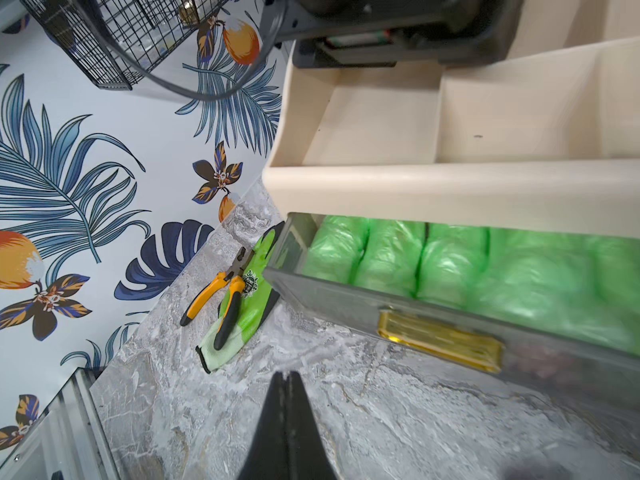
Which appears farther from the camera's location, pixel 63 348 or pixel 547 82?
pixel 63 348

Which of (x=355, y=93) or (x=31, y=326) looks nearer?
(x=355, y=93)

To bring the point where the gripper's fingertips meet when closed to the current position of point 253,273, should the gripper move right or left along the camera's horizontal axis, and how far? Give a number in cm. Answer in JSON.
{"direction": "left", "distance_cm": 10.1}

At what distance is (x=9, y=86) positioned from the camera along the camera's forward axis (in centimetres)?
28.1

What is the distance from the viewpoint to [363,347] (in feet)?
1.099

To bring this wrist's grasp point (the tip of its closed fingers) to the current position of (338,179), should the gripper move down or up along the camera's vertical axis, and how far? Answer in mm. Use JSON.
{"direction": "up", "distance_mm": 78}

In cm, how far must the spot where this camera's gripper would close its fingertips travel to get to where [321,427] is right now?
25.3

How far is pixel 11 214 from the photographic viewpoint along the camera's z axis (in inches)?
12.38

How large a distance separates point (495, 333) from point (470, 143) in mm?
87

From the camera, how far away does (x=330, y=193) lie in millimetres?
145

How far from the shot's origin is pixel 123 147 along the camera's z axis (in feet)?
1.307

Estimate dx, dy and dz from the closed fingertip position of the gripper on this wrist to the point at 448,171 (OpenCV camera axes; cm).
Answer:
(6.5, -7.6, 2.6)

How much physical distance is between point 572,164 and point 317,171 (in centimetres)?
9.9

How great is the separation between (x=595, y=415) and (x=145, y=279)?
0.624 metres

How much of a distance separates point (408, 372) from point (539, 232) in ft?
0.734

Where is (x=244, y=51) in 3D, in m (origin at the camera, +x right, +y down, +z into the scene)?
(-0.153, -0.351, 0.514)

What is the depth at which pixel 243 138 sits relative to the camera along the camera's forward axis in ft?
1.907

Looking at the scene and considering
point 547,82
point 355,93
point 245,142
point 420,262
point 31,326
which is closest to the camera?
point 547,82

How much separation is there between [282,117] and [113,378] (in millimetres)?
496

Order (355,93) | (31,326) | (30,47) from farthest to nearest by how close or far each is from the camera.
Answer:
(31,326), (30,47), (355,93)

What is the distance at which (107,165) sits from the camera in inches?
15.28

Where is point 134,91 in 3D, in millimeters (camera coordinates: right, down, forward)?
(-294, -219, 387)

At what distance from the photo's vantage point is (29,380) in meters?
0.383

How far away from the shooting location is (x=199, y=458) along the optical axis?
1.041 ft

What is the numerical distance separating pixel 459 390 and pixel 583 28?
0.909 ft

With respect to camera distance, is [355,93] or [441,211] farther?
[355,93]

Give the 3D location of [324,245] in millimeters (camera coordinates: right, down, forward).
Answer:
(2, 3, 182)
